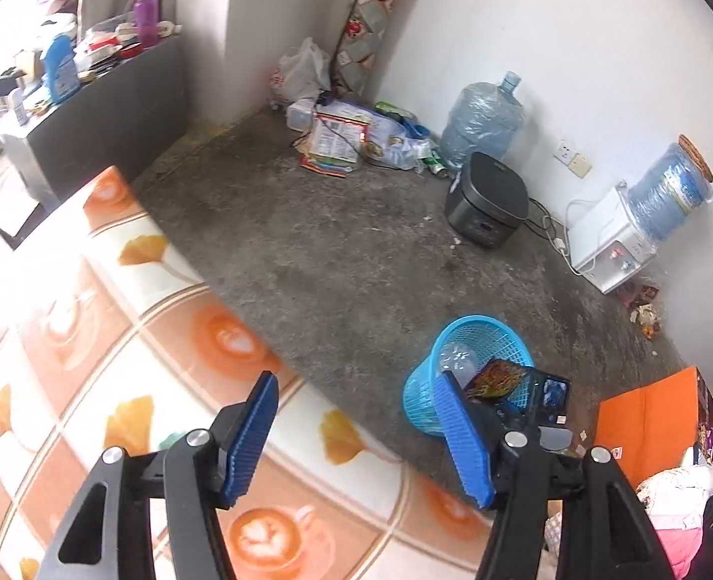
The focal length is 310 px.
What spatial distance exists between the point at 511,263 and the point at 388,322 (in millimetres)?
534

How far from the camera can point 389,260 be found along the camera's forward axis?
83.7 centimetres

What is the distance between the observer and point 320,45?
3.183ft

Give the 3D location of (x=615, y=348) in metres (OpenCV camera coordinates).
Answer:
(1.096, 0.231, 0.951)

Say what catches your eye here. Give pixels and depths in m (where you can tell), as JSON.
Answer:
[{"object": "white water dispenser", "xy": [609, 241]}, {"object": "packet", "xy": [496, 382], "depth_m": 0.484}, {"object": "blue mesh basket", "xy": [514, 347]}, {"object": "water jug", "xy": [483, 121]}, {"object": "clear plastic bottle", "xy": [458, 360]}, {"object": "black rice cooker", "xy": [486, 201], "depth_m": 0.794}]

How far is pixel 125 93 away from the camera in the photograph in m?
0.533

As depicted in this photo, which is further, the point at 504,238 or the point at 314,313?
the point at 504,238

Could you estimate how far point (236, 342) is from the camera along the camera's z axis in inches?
7.35

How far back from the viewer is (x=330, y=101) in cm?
99.7

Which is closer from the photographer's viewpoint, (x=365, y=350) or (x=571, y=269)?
(x=365, y=350)

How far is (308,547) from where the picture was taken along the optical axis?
12.7 centimetres

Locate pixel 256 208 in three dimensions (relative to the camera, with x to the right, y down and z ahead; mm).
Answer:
(-278, -230, 813)

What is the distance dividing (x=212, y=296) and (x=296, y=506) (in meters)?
0.151

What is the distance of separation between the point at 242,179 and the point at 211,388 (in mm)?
841

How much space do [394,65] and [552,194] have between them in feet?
2.903

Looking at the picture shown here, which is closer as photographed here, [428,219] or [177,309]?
[177,309]

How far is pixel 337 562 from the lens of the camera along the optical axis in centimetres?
12.6

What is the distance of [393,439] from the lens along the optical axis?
0.620m
